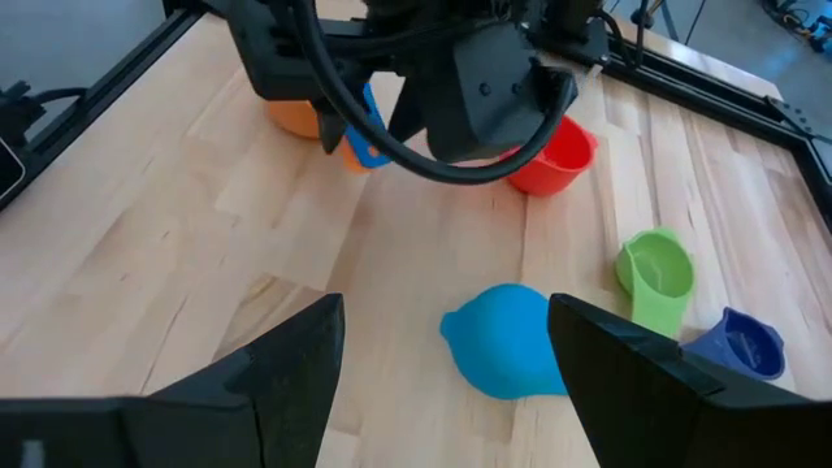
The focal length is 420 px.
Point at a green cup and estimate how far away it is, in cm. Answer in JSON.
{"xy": [654, 265], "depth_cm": 35.6}
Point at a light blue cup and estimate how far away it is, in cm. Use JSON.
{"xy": [495, 332], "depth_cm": 25.8}
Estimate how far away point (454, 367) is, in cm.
27.8
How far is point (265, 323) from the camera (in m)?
0.259
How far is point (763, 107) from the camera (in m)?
0.587
